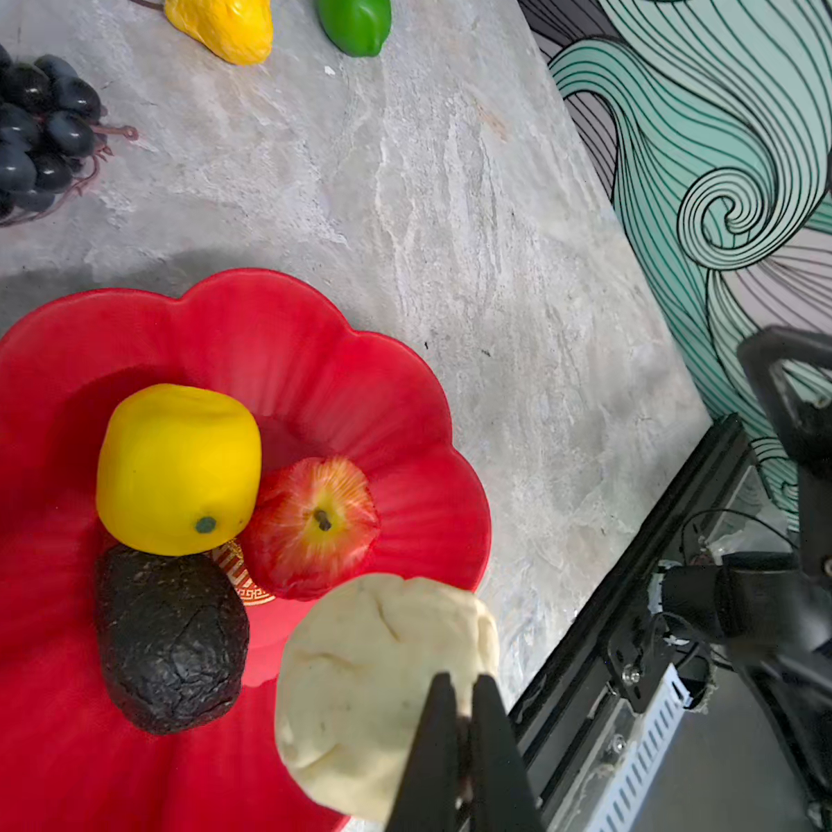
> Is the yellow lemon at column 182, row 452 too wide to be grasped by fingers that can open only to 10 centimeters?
Nope
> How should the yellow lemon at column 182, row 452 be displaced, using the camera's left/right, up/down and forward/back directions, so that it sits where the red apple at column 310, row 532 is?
4.2 centimeters to the right, 3.6 centimeters down, 2.9 centimeters forward
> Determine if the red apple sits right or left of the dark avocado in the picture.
Right
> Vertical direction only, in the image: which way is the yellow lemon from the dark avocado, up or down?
Up
